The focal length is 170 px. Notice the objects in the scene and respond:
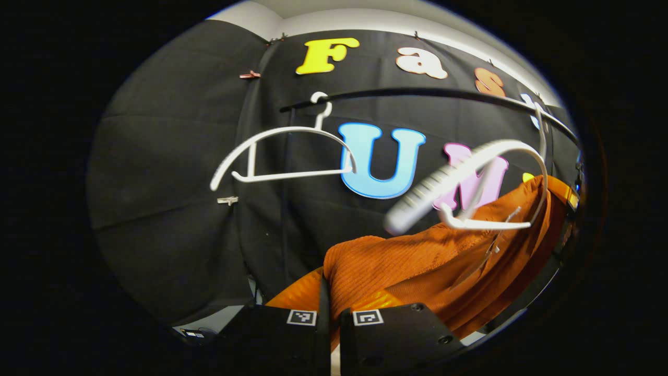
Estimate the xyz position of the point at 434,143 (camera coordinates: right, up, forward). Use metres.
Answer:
(0.388, 0.208, 0.529)

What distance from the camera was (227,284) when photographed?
667 mm

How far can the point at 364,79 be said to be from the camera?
21.43 inches

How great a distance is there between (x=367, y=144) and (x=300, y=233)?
21.26 inches

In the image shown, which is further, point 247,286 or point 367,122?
point 247,286

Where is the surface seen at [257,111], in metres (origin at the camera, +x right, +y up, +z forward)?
(-0.376, 0.445, 0.673)

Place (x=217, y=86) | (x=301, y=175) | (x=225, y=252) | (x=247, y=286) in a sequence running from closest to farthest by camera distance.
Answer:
(x=301, y=175) → (x=217, y=86) → (x=225, y=252) → (x=247, y=286)

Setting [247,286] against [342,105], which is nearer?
[342,105]

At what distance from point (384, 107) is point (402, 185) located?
351mm

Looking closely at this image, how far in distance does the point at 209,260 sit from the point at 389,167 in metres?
0.95

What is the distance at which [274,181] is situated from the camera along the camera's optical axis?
2.414ft

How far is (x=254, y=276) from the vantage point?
2.655 feet

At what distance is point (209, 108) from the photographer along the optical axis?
0.48 meters

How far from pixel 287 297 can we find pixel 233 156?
0.18 meters

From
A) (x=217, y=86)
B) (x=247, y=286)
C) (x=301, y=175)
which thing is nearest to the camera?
(x=301, y=175)

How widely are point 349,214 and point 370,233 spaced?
130 mm

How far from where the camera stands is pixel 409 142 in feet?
1.81

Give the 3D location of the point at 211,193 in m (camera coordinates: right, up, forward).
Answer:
(-0.539, -0.011, 0.592)

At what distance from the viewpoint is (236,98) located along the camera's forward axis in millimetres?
598

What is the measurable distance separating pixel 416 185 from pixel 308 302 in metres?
0.62

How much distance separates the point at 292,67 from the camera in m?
0.59

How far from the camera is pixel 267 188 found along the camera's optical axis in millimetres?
737
